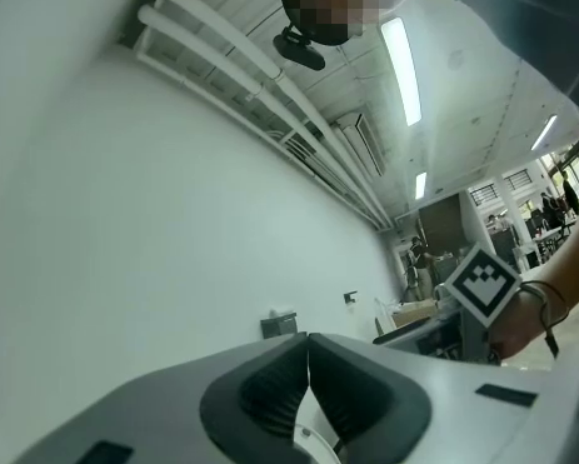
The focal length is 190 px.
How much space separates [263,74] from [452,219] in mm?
4559

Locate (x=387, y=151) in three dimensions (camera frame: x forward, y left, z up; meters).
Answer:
(2.811, -1.621, 1.378)

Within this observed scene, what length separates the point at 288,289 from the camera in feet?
3.926

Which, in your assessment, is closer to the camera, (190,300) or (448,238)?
(190,300)

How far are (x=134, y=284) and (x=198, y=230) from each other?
1.244ft

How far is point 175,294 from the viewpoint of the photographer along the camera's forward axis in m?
0.665

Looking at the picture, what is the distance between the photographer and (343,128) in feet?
7.204

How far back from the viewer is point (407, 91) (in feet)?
5.008

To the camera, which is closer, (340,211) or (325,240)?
(325,240)

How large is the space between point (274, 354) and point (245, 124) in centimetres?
192.3

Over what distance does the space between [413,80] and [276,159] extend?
164.9 centimetres

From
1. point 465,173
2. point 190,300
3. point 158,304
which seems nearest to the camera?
point 158,304

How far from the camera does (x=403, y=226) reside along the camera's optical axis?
4.194 metres

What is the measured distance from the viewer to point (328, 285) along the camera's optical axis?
1.584 metres

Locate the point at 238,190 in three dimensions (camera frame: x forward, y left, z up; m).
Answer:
(1.214, 0.338, 0.272)

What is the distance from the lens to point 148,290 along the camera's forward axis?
58.9 centimetres

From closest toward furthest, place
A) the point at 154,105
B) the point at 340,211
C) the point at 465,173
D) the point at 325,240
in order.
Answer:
the point at 154,105 < the point at 325,240 < the point at 340,211 < the point at 465,173

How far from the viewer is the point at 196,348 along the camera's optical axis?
2.068 feet

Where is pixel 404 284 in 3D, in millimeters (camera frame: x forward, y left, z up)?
(3678, -2577, -1174)

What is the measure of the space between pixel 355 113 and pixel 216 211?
2.237 metres

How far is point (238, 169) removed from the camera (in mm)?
1310

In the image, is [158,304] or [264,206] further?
[264,206]

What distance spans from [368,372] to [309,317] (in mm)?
1291
